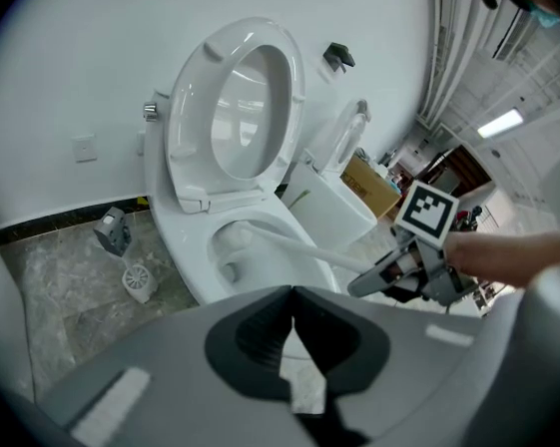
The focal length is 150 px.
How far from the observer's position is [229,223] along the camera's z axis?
41.9 cm

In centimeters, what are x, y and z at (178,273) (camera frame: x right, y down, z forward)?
(-43.4, 22.0, 57.3)

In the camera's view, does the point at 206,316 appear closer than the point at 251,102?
Yes

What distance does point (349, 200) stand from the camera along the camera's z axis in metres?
1.07

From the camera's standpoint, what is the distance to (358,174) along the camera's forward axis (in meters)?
1.34

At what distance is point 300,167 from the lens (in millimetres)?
973

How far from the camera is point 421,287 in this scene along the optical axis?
0.15 metres

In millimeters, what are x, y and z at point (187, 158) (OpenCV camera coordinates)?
(-175, -119, 244)

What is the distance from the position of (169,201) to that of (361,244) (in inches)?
68.57

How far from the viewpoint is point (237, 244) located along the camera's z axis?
43.5cm

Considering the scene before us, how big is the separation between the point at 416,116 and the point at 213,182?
527.4cm

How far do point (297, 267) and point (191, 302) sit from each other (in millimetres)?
448

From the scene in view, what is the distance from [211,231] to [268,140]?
11.48 inches

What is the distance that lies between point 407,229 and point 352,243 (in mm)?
1480

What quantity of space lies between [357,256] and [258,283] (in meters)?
1.18

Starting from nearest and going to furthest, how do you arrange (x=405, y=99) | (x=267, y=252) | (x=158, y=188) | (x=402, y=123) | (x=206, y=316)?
(x=206, y=316) → (x=158, y=188) → (x=267, y=252) → (x=405, y=99) → (x=402, y=123)

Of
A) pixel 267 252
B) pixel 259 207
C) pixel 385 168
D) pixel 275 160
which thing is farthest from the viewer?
pixel 385 168

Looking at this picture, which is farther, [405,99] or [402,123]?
[402,123]

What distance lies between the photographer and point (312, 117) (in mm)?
874

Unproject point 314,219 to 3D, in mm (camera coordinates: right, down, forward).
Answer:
(239, -30, 1014)

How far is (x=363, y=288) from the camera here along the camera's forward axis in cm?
19.6

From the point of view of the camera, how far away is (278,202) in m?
0.55

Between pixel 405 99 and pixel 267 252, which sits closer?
pixel 267 252
